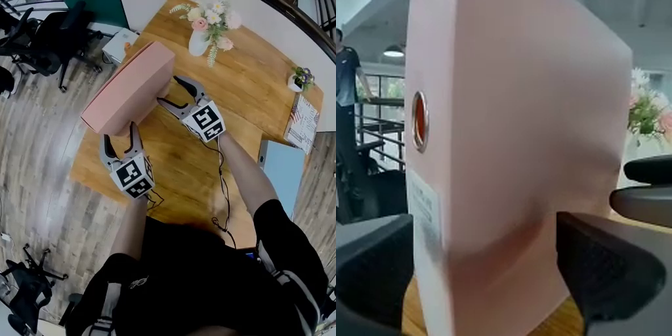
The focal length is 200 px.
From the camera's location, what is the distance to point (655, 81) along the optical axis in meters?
4.26

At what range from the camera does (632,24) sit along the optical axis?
12.848 ft

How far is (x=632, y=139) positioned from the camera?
0.38m

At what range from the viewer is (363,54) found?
3.84 m

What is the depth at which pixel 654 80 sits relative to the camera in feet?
14.02

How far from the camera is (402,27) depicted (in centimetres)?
388.6

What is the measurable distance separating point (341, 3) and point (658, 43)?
6906mm

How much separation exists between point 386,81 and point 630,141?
21.000ft

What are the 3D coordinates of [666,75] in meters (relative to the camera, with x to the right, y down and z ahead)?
(4.301, -2.116, 4.040)

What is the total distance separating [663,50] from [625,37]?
3.524ft

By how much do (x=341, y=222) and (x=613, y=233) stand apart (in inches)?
45.12

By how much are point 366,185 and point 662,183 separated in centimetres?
97.3

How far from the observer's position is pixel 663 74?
4.07 m

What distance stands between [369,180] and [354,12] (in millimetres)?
2589

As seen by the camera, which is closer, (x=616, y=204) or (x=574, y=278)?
(x=574, y=278)

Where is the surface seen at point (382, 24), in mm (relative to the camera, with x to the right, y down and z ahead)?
(-3207, -3649, 3695)

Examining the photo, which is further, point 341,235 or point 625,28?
point 625,28

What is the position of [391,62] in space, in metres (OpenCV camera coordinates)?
(-3.260, -2.940, 4.594)

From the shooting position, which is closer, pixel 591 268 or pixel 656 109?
pixel 591 268

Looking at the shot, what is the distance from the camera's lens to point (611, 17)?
3930 millimetres

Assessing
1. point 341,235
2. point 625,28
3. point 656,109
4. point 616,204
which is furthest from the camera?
point 625,28

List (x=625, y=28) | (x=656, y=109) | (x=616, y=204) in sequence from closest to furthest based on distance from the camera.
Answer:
(x=616, y=204) < (x=656, y=109) < (x=625, y=28)

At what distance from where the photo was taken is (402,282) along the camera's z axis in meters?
0.07
